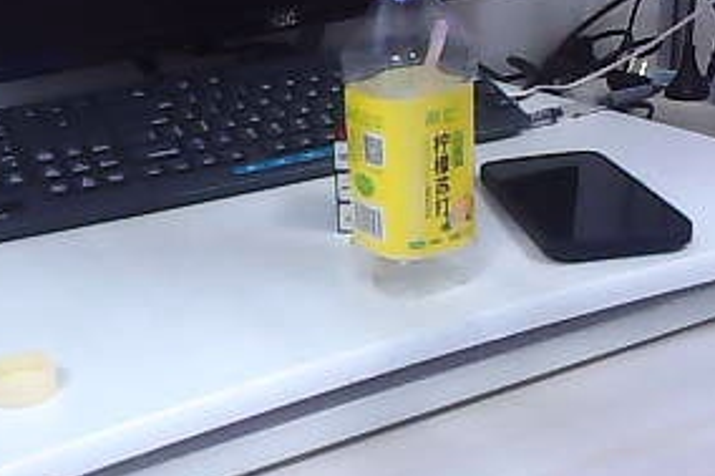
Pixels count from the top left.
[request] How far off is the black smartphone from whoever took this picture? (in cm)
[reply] 66.8
